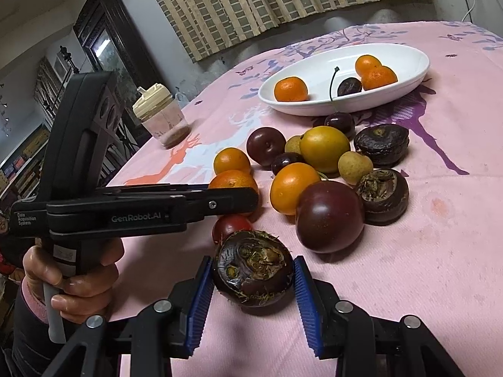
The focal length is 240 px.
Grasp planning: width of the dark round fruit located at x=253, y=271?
Close to 3.9cm.

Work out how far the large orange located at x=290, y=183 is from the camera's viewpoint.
I'd say 15.1cm.

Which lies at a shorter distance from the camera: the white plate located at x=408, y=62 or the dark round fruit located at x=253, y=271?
The dark round fruit is closer.

